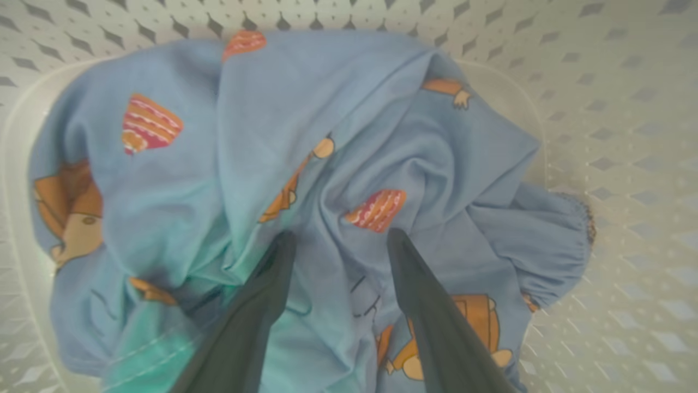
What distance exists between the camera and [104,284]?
0.296 feet

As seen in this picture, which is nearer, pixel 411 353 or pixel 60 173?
pixel 60 173

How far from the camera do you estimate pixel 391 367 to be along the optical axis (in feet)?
0.48

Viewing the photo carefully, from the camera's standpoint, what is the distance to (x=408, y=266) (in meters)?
0.08

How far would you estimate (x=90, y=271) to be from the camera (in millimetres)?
93

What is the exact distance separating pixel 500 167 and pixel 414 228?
4.6 centimetres

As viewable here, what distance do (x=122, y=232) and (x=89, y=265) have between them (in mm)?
24

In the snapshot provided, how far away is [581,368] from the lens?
0.15 meters

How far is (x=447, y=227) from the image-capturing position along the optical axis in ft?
0.41

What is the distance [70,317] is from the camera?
0.09m

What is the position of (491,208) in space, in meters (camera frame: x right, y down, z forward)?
(0.069, 0.009, 0.129)

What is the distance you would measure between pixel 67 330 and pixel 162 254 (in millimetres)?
45

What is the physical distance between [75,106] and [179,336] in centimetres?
9.9

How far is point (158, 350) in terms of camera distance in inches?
3.26

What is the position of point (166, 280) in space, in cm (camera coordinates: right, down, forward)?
(-6.8, 3.3, 9.6)

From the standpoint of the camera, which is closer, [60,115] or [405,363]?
[60,115]

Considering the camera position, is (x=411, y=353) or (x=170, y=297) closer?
(x=170, y=297)
